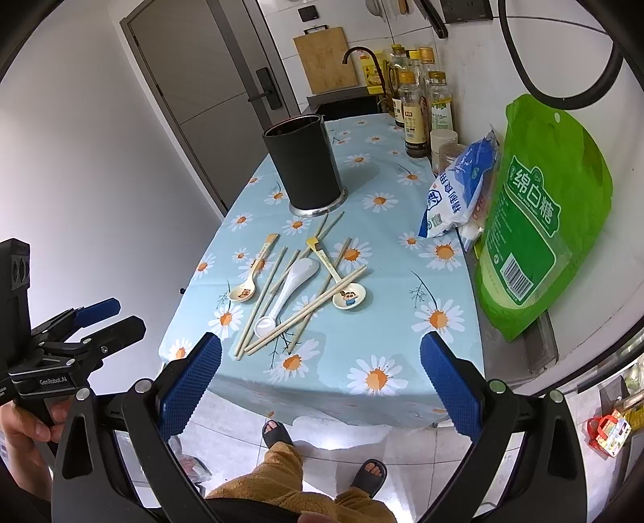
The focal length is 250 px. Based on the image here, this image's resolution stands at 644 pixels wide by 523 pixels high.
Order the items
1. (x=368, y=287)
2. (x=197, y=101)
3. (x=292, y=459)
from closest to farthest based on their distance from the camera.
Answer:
(x=368, y=287) → (x=292, y=459) → (x=197, y=101)

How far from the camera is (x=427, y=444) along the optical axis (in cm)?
76.6

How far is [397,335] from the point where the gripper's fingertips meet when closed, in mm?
164

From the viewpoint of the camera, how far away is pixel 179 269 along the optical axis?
5.143 feet

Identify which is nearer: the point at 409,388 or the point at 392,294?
the point at 409,388

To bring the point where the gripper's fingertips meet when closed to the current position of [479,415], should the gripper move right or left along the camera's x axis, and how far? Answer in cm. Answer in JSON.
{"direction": "right", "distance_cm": 4.8}

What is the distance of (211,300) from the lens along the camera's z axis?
15.05 inches

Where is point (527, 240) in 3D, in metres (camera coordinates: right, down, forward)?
(0.185, -0.023, 0.160)

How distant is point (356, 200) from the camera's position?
1.452ft

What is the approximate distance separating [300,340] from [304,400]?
0.264 feet

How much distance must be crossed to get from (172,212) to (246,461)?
1621 mm

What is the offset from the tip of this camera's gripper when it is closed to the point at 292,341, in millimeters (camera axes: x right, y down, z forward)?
(-34, 55, 164)

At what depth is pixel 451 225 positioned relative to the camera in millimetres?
314

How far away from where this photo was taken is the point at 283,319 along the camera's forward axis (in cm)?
32.1

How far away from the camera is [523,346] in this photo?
0.648ft

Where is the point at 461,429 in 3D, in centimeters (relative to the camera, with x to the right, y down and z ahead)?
(4.9, 5.6, 6.1)

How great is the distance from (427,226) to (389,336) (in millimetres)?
177

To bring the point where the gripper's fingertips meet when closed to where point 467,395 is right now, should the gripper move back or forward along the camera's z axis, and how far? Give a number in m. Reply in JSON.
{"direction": "back", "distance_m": 0.067}

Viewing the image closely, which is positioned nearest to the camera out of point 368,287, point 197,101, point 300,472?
point 368,287

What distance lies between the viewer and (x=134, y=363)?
1105mm

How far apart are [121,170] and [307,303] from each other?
1517mm

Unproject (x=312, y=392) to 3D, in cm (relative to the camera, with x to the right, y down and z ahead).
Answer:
(-0.8, 14.1, 25.2)

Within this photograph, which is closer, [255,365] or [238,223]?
[255,365]

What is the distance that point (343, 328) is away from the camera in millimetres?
289

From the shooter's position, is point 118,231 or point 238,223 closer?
point 238,223

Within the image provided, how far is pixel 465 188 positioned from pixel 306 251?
255mm

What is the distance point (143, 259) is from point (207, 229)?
2.198 ft
